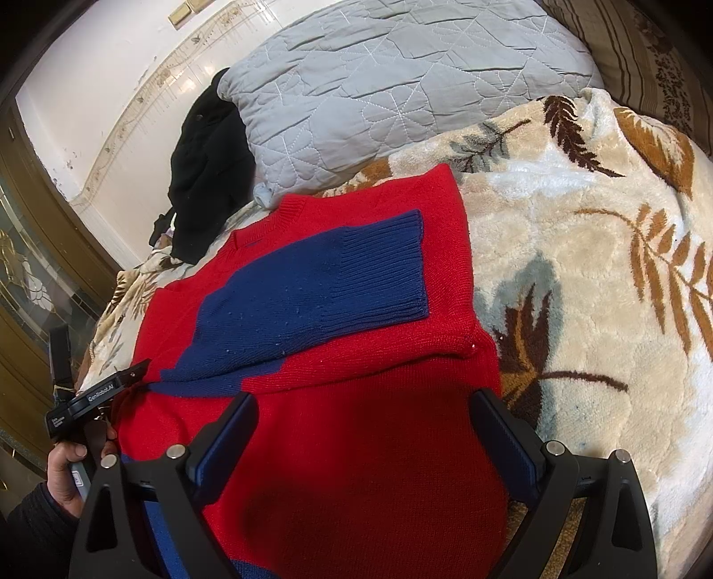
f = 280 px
> Estimate depth: the red sweater at <365, 369>.
12.9 centimetres
> Tell me if the point at <584, 337> is nearer to the camera than 13 centimetres.
Yes
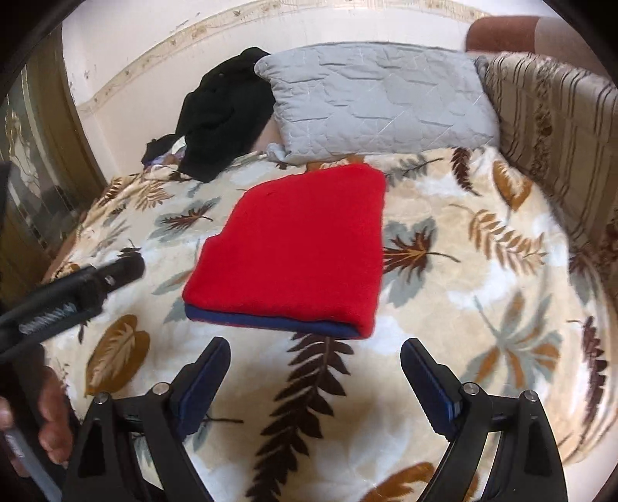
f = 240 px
> Estimate depth: the point at <163, 220>.
46.1 centimetres
> Tell me if the point at <364, 409> is nearer to the camera than 30 centimetres.
Yes
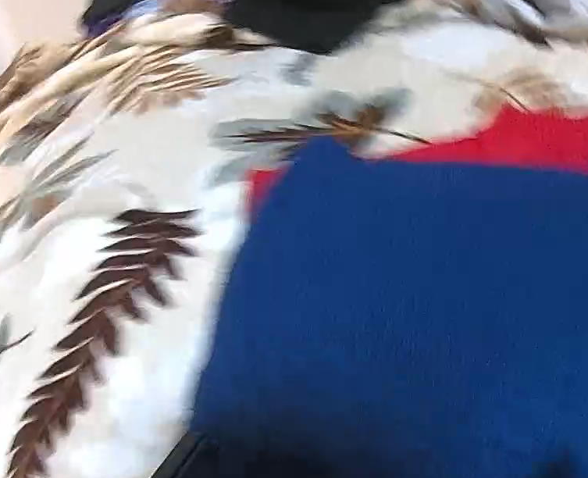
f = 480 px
> Estimate depth: the leaf-patterned blanket at <53, 247>.
28.0 centimetres
> Tell me if the point at <254, 47> is nearer to the camera than 100 centimetres.
Yes
